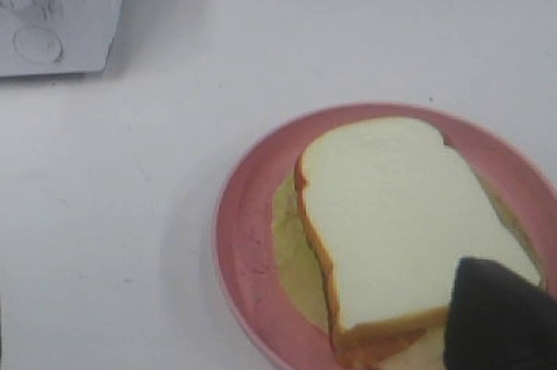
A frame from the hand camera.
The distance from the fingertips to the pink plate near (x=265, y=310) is 296 mm.
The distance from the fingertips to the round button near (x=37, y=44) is 446 mm.
